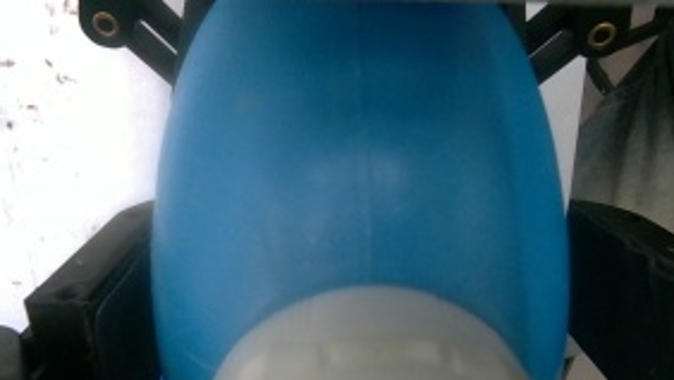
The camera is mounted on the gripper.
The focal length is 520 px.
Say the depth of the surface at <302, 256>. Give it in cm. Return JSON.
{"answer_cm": 6.2}
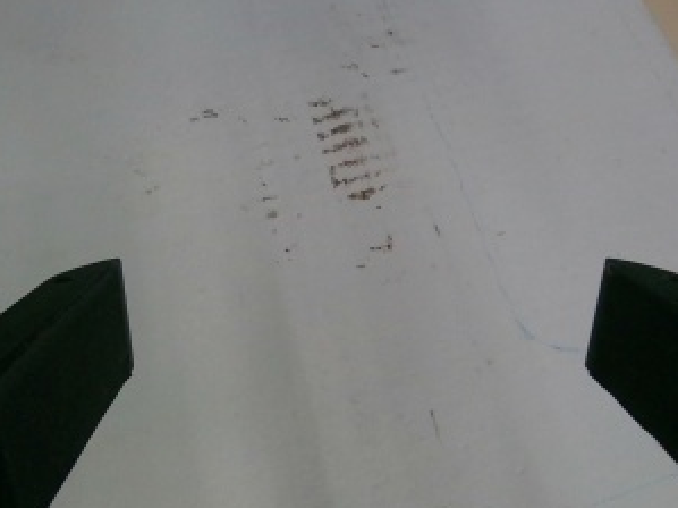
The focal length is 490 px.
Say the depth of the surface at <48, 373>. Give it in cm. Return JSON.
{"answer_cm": 6.7}
